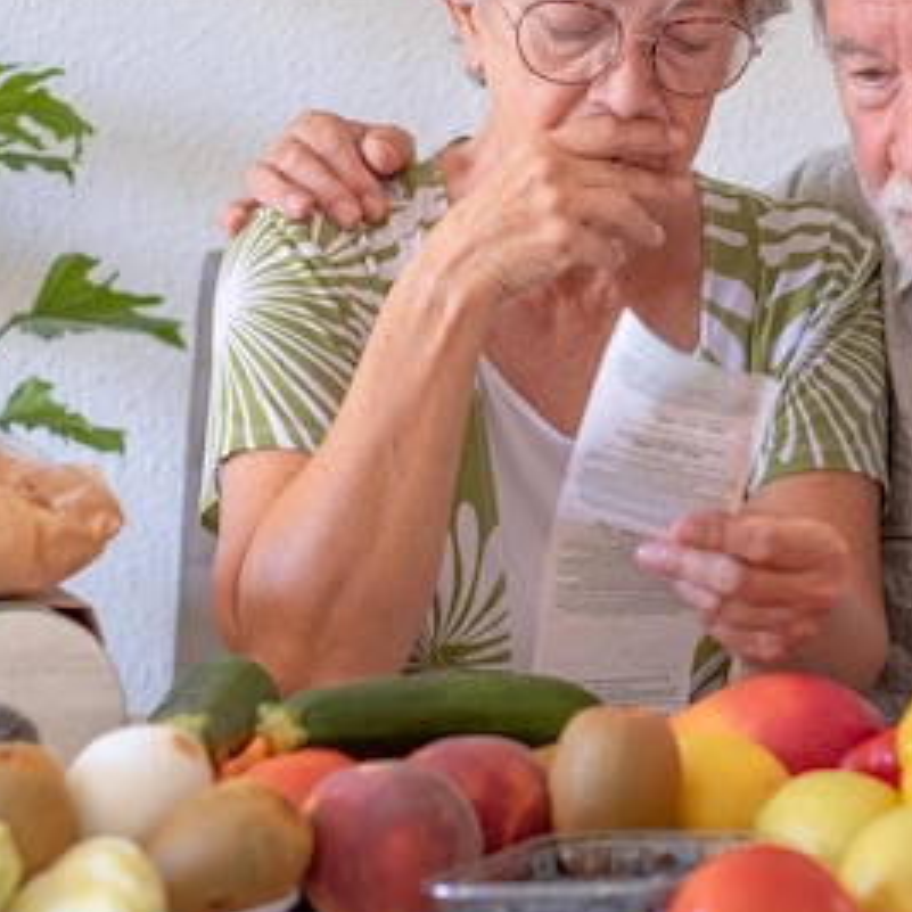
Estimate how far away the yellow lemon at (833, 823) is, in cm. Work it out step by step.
Edges: (754, 833), (901, 802)
True size ≈ 6.6 cm
Apparent size = sqrt((901 - 754)^2 + (833 - 802)^2) = 150 px
Focal length ≈ 2680 px
Depth = focal length * true size / apparent size = 2680 * 6.6 / 150 = 117.9 cm
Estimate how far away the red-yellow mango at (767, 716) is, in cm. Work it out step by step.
Edges: (674, 719), (885, 727)
True size ≈ 10.5 cm
Apparent size = sqrt((885 - 674)^2 + (727 - 719)^2) = 211 px
Depth = focal length * true size / apparent size = 2680 * 10.5 / 211 = 133.4 cm
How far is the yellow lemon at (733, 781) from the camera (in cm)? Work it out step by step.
Edges: (681, 776), (789, 776)
True size ≈ 5.1 cm
Apparent size = 789 - 681 = 108 px
Depth = focal length * true size / apparent size = 2680 * 5.1 / 108 = 126.6 cm
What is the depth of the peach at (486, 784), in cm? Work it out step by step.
Edges: (451, 737), (534, 837)
True size ≈ 6.0 cm
Apparent size = sqrt((534 - 451)^2 + (837 - 737)^2) = 130 px
Depth = focal length * true size / apparent size = 2680 * 6.0 / 130 = 123.7 cm
